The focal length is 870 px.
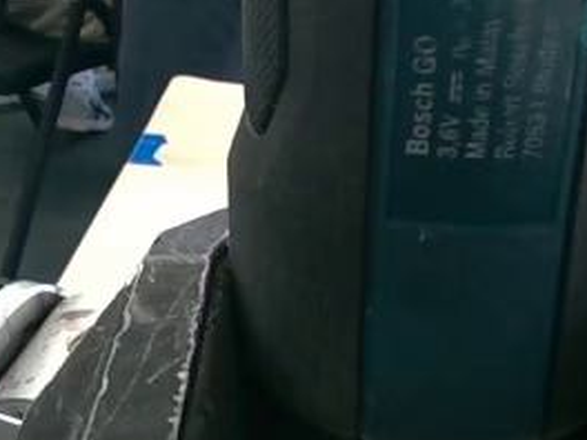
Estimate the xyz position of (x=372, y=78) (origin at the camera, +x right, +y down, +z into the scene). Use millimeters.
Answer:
(5, -10, 59)

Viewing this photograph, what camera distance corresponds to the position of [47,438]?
0.208ft

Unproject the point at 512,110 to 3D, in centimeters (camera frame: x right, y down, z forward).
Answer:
(1.5, -0.8, 5.9)

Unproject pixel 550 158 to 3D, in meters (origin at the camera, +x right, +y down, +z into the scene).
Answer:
(0.018, -0.004, 0.061)

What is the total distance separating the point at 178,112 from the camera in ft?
2.107

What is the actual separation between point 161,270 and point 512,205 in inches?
1.21

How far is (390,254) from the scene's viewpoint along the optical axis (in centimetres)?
6.4

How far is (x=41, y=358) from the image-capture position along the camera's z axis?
0.282 metres

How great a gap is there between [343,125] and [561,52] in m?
0.016

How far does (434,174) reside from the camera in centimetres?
6.1

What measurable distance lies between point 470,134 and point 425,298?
13 millimetres

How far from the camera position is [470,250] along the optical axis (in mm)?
64

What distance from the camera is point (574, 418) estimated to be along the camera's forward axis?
73 millimetres

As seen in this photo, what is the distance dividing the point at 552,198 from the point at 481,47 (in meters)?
0.013

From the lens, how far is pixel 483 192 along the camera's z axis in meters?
0.062

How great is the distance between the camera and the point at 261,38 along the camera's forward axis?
0.064 m

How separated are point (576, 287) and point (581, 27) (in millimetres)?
20
